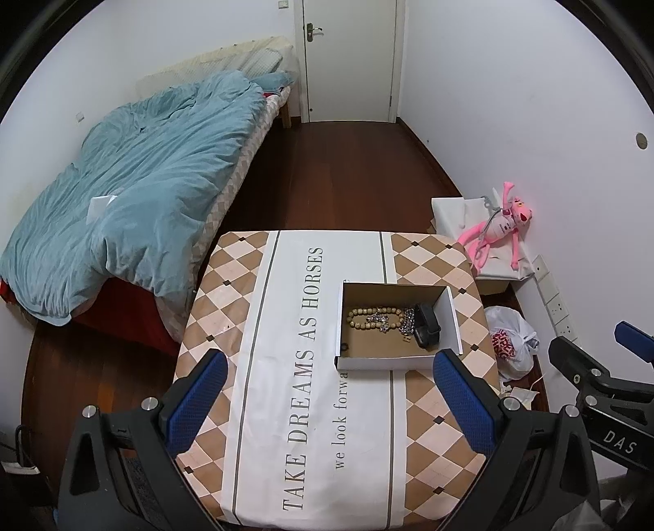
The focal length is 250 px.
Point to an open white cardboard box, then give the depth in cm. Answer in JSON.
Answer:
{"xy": [392, 362], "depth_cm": 33.0}

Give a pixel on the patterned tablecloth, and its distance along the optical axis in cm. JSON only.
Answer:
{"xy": [221, 300], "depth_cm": 45.2}

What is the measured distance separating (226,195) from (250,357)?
1.706ft

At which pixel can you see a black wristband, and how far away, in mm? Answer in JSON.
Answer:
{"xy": [426, 330], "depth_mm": 395}

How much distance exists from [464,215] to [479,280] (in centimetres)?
32.5

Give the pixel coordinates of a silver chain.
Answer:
(408, 320)

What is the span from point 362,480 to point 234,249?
50.9 centimetres

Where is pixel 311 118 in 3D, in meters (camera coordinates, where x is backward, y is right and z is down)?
(-2.101, -0.171, -1.564)

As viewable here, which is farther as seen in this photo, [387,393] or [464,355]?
[464,355]

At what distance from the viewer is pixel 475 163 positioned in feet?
3.436

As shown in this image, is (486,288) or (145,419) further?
(486,288)

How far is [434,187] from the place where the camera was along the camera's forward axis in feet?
4.764

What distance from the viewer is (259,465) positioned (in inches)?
11.10

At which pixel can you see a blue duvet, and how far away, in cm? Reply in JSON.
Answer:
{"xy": [135, 196], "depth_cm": 41.2}

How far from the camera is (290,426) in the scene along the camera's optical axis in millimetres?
322

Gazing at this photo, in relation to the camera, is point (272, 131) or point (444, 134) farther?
point (272, 131)

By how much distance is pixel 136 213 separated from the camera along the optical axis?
0.397 meters

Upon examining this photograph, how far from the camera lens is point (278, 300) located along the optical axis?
1.484 feet

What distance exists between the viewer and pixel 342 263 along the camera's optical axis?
0.501 m

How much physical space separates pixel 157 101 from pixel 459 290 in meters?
2.127

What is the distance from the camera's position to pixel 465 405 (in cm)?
7.7

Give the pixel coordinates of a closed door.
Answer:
(347,61)

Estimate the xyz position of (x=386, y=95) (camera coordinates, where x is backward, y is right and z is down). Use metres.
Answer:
(-1.883, 0.550, -1.738)
